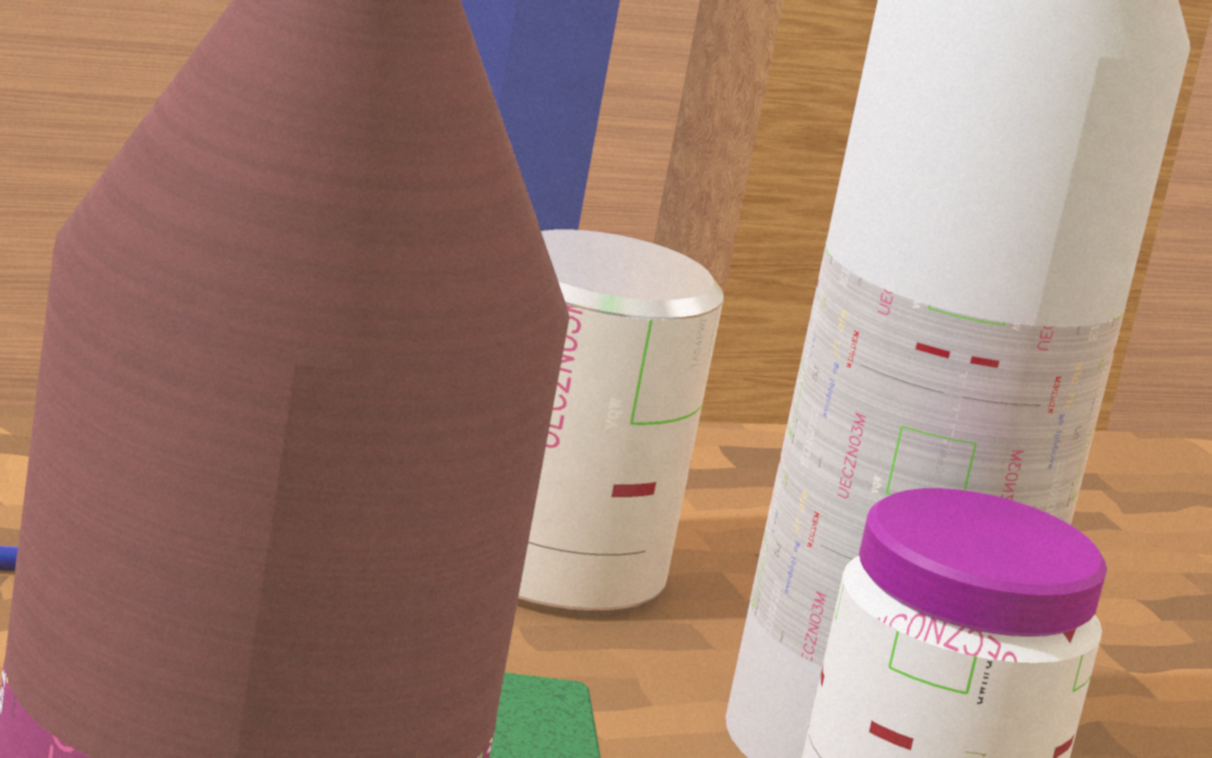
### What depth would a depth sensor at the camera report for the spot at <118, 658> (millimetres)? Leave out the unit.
479

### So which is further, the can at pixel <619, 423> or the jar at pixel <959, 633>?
can

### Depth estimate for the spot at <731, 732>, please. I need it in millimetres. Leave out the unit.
889

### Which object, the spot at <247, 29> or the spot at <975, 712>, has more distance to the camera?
spot at <975, 712>

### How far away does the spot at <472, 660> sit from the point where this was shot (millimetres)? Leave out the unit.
496

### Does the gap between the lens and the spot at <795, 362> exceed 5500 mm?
nope

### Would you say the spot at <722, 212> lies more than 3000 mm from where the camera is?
nope

